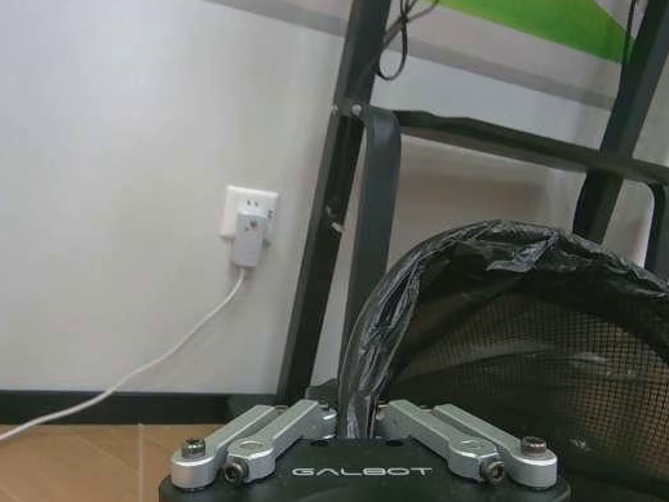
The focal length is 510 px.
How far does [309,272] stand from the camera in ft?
2.440

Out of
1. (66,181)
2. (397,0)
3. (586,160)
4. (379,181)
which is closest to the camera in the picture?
(379,181)

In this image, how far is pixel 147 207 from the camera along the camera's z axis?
775 millimetres

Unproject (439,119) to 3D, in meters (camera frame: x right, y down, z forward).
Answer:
(0.118, -0.147, 0.582)

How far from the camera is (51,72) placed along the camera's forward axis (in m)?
0.688

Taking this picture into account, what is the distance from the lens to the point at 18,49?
26.34 inches

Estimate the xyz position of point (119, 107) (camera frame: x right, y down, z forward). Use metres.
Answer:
(-0.308, -0.205, 0.727)

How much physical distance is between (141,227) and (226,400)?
1.134ft

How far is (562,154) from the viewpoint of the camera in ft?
2.119

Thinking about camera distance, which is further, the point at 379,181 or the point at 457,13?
the point at 457,13

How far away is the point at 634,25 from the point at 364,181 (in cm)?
64.6

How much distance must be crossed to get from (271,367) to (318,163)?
0.375m

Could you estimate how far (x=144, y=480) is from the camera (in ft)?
2.396

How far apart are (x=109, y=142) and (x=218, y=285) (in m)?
0.277

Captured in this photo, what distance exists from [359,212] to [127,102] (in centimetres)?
38.7

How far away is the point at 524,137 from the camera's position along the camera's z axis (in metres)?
0.612

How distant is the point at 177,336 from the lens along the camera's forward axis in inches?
33.26

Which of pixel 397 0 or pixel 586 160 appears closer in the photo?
pixel 586 160

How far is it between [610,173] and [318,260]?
54.7cm

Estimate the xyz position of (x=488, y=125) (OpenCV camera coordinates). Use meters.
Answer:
(0.173, -0.141, 0.585)

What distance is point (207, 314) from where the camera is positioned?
85.1cm

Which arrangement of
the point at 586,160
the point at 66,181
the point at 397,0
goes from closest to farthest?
1. the point at 586,160
2. the point at 66,181
3. the point at 397,0

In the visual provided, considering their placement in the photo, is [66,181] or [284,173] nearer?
[66,181]
